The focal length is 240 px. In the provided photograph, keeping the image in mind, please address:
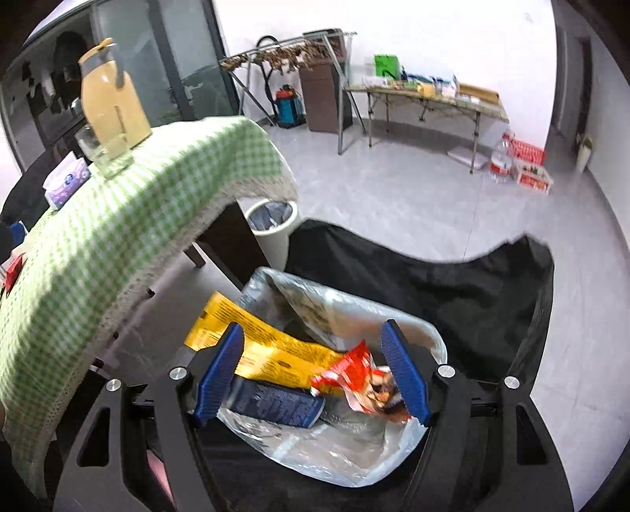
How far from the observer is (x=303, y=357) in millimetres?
308

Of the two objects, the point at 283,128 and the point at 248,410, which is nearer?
the point at 248,410

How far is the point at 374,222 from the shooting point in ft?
3.913

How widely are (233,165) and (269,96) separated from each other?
2763 millimetres

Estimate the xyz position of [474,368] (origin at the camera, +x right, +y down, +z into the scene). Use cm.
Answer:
(21.5, 14.3, 24.9)

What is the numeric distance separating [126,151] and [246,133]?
0.207 meters

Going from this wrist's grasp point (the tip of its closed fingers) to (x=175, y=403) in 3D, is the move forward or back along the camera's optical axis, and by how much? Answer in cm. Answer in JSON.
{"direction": "back", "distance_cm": 7.3}

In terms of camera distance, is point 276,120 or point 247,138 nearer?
point 247,138

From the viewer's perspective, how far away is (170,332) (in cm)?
95.2

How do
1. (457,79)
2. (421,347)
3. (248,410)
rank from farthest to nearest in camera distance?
(457,79)
(248,410)
(421,347)

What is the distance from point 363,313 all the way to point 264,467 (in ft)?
0.904

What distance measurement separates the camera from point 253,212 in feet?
3.058

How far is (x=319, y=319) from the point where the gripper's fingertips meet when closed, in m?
0.190

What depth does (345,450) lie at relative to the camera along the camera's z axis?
0.234 metres

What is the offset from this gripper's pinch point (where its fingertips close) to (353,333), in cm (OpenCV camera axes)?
(5.0, 5.6, 17.1)

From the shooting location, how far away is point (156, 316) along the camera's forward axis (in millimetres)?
1017

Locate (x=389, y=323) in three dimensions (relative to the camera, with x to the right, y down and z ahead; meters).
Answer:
(0.036, 0.030, 0.110)

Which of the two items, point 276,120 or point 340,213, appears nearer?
point 340,213

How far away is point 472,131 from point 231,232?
6.657 ft

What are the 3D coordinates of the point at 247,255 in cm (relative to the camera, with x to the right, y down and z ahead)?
(-12.3, -1.2, 44.1)

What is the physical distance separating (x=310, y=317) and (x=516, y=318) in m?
0.268

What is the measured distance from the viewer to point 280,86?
221.9 cm

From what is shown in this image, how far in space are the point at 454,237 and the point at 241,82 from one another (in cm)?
263.0

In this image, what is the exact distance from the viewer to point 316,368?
1.009 ft

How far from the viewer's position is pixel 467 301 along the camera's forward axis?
0.306 meters

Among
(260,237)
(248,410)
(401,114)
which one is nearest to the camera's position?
(248,410)

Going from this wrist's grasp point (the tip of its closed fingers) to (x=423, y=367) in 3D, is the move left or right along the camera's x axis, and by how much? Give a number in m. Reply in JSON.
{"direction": "right", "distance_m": 0.040}
